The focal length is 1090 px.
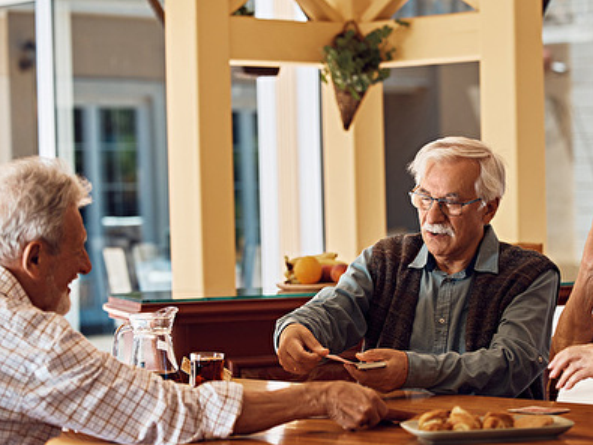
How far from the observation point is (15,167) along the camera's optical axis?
1969mm

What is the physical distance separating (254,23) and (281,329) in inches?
93.8

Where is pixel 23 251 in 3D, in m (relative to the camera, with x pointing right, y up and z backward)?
(-0.48, -0.05, -1.94)

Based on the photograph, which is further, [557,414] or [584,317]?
[584,317]

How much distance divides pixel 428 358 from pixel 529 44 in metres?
2.64

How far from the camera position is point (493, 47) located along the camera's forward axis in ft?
15.7

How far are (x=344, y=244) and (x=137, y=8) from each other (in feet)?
10.6

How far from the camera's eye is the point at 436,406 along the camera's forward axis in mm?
2242

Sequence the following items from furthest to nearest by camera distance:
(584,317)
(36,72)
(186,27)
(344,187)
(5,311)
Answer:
(36,72)
(344,187)
(186,27)
(584,317)
(5,311)

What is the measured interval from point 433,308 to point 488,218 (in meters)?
0.29

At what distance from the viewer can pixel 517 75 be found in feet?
15.4

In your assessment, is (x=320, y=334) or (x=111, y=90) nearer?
(x=320, y=334)

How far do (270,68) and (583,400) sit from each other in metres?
2.61

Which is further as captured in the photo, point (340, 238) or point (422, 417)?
point (340, 238)

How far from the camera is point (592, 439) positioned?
1789mm

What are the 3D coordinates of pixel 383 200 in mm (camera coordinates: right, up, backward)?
(451, 113, -5642)

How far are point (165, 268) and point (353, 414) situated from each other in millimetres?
6397

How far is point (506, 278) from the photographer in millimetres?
2687

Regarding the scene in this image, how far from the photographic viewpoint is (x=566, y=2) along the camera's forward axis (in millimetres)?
6691

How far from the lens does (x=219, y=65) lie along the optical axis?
183 inches

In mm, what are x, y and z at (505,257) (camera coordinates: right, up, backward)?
(530, -89, -2754)

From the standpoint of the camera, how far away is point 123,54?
8.35 m

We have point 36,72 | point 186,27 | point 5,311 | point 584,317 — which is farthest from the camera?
point 36,72
